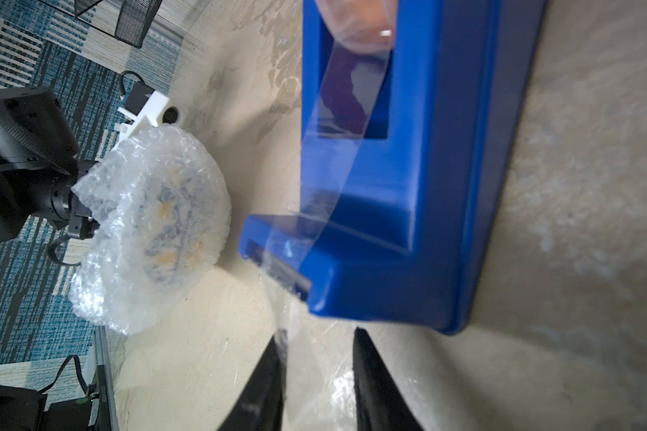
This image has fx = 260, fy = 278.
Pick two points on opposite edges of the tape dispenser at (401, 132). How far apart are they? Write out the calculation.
Physical size ≈ 7.3 cm
Edges: (302, 107), (508, 159)
Size in pixels = √((508 − 302)² + (159 − 107)²) = 212 px
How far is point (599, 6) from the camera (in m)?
0.086
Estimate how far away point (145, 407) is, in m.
0.298
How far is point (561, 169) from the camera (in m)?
0.084
